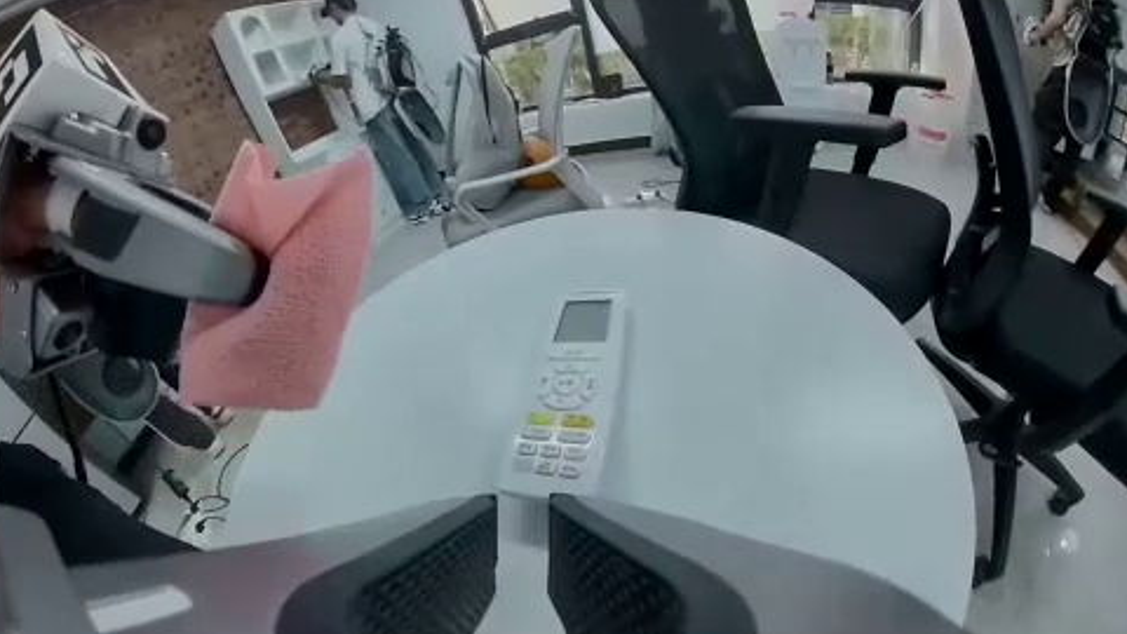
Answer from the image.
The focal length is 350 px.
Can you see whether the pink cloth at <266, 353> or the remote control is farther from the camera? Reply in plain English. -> The remote control lies farther out.
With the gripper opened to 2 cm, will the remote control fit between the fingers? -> No
